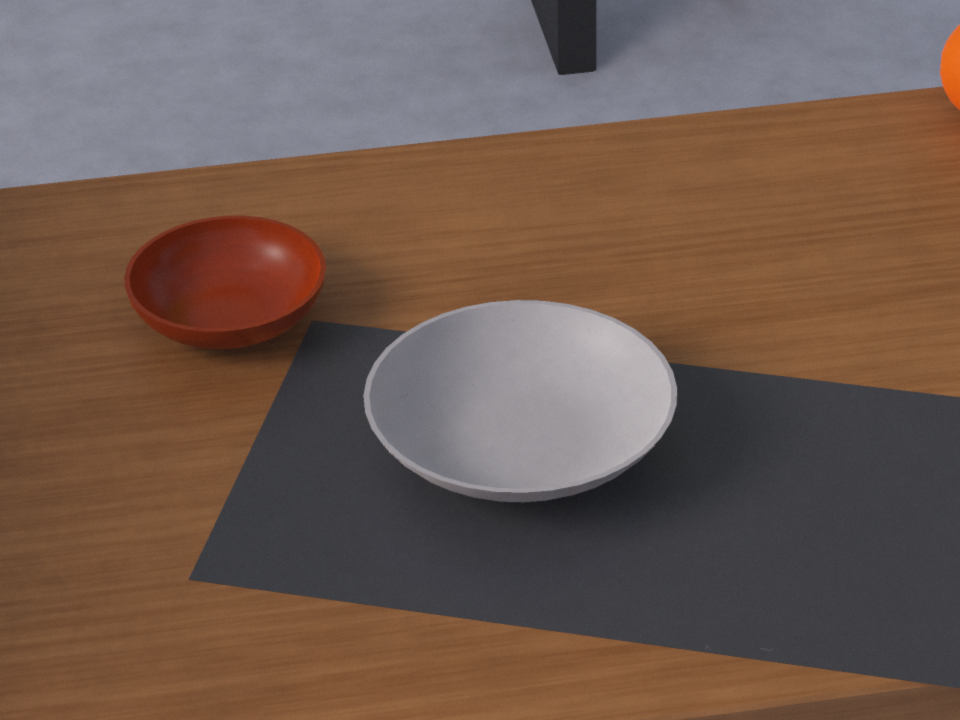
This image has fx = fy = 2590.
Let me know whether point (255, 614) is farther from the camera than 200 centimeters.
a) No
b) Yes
a
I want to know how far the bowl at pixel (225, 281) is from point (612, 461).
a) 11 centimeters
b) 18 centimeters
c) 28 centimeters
c
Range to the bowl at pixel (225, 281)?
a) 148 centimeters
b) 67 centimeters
a
